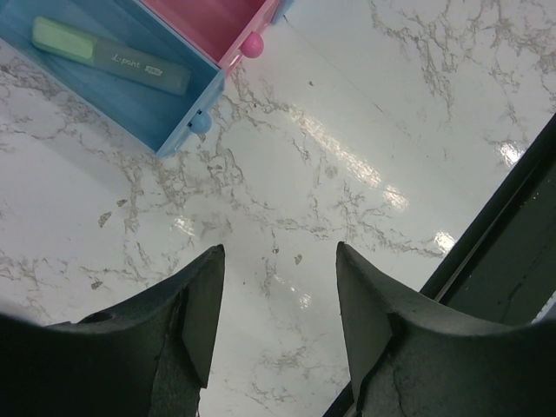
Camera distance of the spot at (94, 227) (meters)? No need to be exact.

approximately 0.30 m

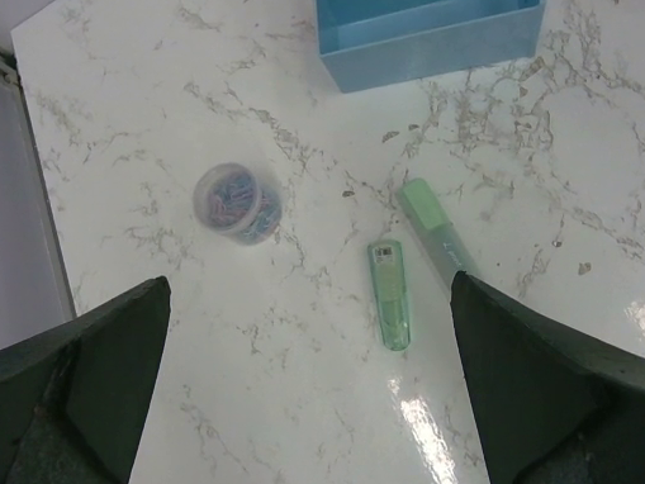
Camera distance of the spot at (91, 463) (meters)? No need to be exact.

approximately 0.10 m

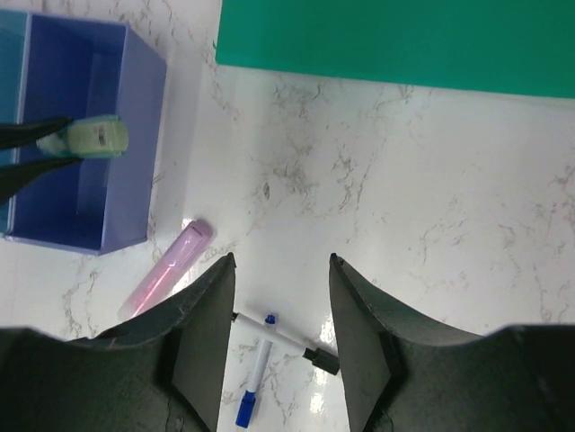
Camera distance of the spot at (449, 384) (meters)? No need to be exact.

approximately 0.05 m

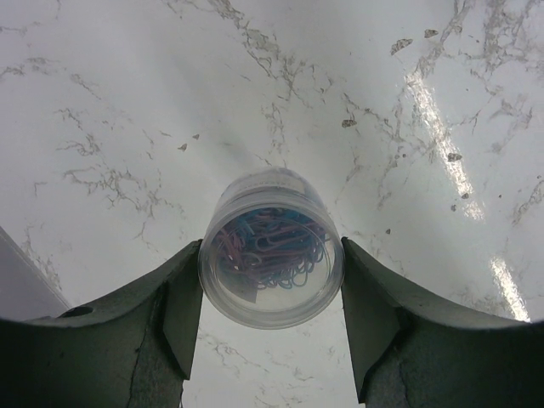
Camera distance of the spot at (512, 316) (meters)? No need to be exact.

approximately 0.29 m

